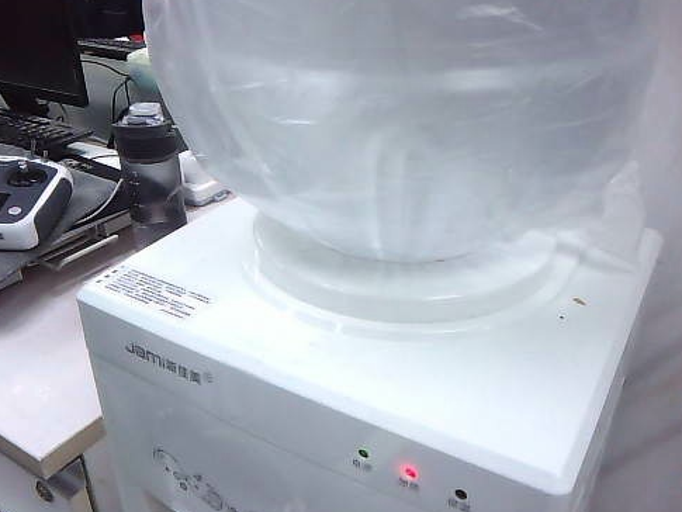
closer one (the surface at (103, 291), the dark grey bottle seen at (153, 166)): surface at (103, 291)
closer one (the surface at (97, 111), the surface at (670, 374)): surface at (670, 374)
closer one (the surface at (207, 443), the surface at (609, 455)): surface at (207, 443)
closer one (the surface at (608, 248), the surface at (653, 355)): surface at (608, 248)
